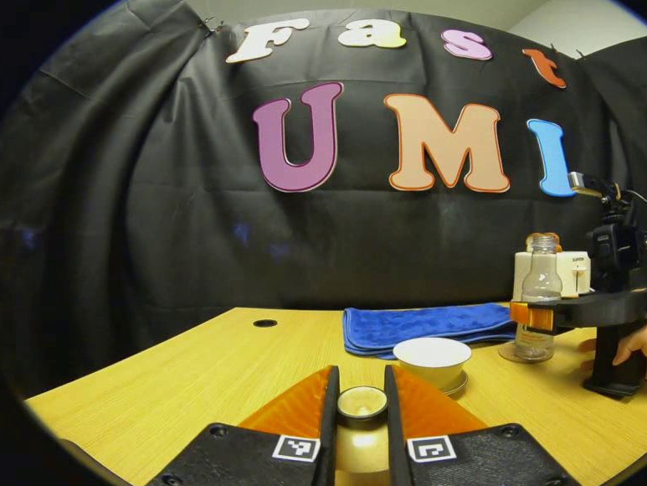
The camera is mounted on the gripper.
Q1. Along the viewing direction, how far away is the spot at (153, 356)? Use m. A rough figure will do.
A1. 0.31

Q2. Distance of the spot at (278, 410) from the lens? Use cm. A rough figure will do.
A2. 10

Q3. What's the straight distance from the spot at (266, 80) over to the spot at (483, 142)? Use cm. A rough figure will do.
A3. 67

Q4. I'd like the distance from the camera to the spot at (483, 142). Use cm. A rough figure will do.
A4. 58

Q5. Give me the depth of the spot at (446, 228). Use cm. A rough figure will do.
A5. 61

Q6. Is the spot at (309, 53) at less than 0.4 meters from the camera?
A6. no

